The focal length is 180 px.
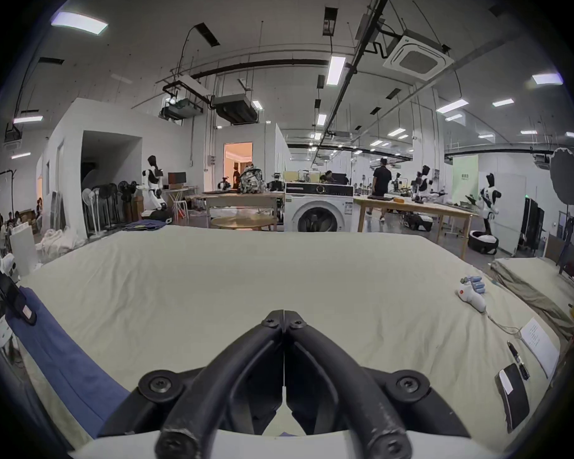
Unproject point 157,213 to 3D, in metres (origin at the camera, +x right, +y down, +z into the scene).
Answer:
(-2.696, -0.348, 3.095)

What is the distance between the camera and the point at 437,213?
1387mm

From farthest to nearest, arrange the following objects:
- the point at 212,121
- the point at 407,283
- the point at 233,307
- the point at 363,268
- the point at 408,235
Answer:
the point at 212,121, the point at 408,235, the point at 363,268, the point at 407,283, the point at 233,307

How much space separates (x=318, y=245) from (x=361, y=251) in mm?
202

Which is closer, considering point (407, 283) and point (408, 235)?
point (407, 283)

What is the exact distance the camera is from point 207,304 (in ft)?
1.24

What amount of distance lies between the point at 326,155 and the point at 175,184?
6298mm

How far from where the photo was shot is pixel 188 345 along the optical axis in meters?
0.26

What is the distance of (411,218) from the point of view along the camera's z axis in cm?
354.4

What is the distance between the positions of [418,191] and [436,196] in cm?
50.0

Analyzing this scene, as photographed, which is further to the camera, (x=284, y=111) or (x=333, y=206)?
(x=284, y=111)

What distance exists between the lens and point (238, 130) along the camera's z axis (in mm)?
5887

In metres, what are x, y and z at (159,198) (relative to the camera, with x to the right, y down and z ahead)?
(-2.769, -0.699, 3.220)

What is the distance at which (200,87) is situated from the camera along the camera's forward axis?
3192 mm

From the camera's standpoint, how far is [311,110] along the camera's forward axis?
282.64 inches

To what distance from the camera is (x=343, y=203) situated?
1458 millimetres

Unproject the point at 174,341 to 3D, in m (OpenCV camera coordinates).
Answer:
(-0.219, 0.216, 0.257)

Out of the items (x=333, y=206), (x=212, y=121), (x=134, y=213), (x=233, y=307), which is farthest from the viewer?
(x=212, y=121)

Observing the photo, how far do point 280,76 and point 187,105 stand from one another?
3.63 meters

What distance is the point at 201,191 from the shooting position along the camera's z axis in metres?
5.69

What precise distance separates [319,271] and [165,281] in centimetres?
48.6

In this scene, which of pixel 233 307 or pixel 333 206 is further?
pixel 333 206

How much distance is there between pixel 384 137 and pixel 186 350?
30.188 feet
